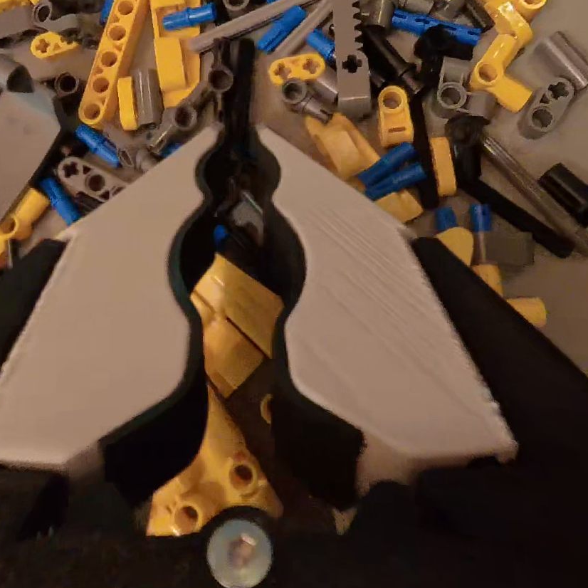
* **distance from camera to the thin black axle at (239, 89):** 0.148 metres
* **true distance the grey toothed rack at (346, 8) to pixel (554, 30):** 0.059 metres
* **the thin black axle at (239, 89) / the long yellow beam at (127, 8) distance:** 0.044 metres
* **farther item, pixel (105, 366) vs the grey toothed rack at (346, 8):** the grey toothed rack at (346, 8)
